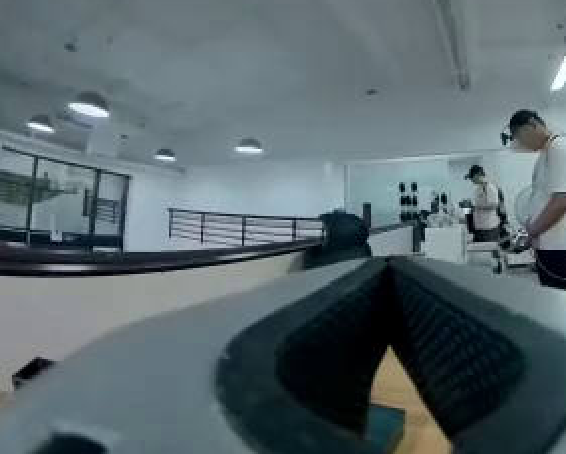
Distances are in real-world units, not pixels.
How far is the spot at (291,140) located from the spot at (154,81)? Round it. 297 centimeters
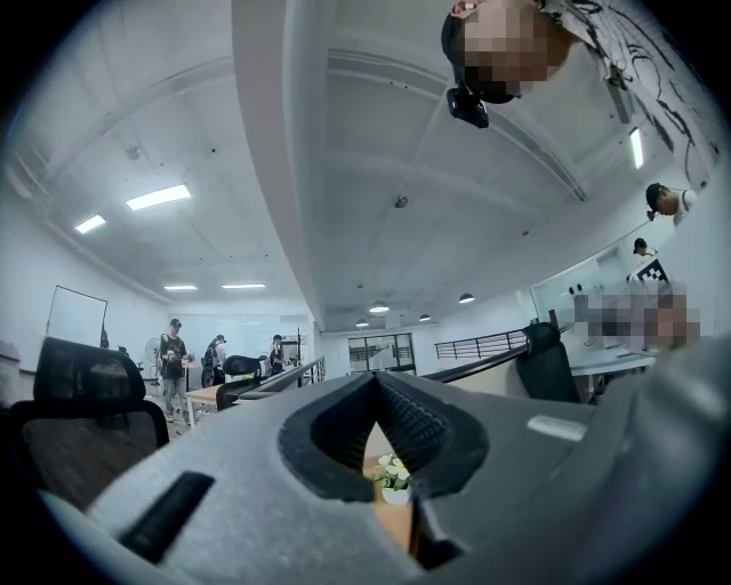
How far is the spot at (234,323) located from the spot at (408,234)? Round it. 552 centimeters
